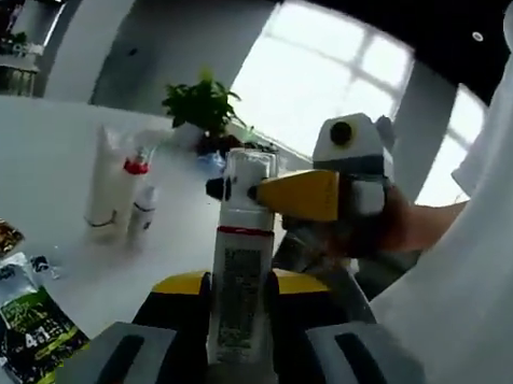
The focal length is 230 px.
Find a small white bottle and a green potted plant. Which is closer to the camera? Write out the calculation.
Small white bottle: at (147, 201), depth ~ 31.3 cm
Green potted plant: at (199, 109), depth ~ 97.9 cm
Compare the depths: 31.3 < 97.9
Closer: small white bottle
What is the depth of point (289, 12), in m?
2.05
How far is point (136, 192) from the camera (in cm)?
32.6
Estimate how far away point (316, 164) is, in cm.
21.6
